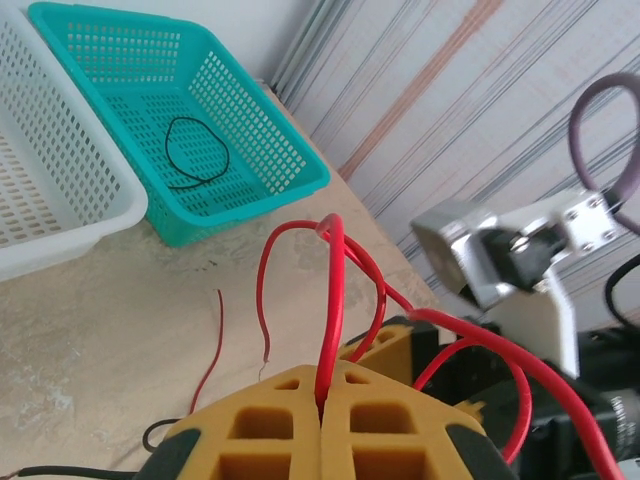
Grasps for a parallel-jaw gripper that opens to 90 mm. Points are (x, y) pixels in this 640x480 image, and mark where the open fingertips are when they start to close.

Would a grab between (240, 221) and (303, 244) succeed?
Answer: No

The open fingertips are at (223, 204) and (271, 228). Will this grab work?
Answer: No

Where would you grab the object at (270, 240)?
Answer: [[253, 239], [300, 263]]

